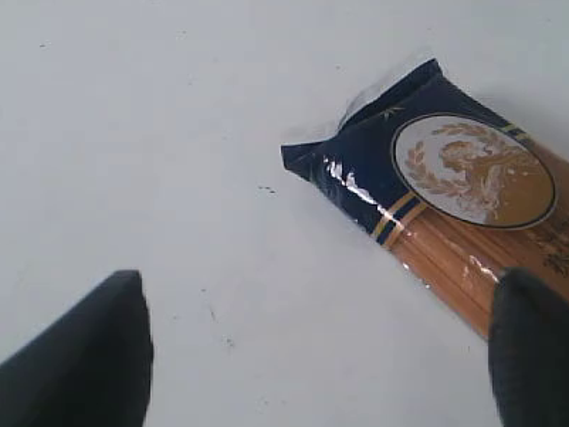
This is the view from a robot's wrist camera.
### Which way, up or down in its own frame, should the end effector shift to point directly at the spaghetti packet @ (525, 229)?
Down.

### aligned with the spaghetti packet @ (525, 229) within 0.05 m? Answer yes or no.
No.

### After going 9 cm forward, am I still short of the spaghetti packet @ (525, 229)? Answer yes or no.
Yes.

